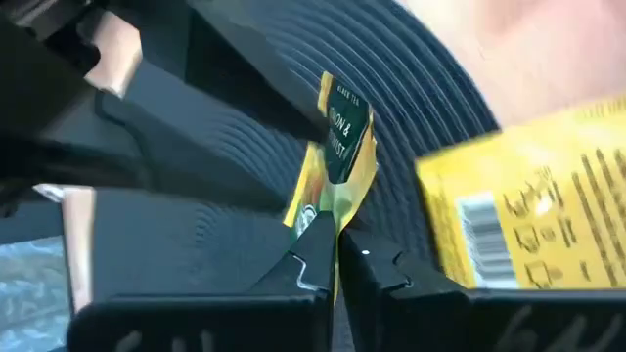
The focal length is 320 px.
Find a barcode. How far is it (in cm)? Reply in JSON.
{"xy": [494, 272], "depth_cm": 9.8}
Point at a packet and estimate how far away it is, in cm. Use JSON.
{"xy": [524, 189], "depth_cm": 9.4}
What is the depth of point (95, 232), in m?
0.330
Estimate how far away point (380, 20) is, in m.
0.136
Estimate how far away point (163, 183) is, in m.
0.080
